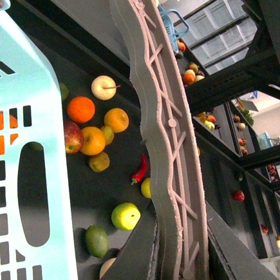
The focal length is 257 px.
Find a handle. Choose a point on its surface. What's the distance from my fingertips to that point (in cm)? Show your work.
Where the fingertips would meet: at (175, 203), depth: about 10.2 cm
Handle: at (160, 121), depth: about 8.0 cm
Ahead = object depth - fingertip depth = 8.0 - 10.2 = -2.2 cm
Right of the fingertips: about -0.7 cm
Down from the fingertips: about -3.0 cm
Total distance = sqrt(ahead^2 + right^2 + down^2) = sqrt((-2.2)^2 + (-0.7)^2 + (-3.0)^2) = 3.8 cm
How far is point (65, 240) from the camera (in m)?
0.235
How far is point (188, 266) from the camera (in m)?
0.071
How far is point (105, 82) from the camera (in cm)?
82.4
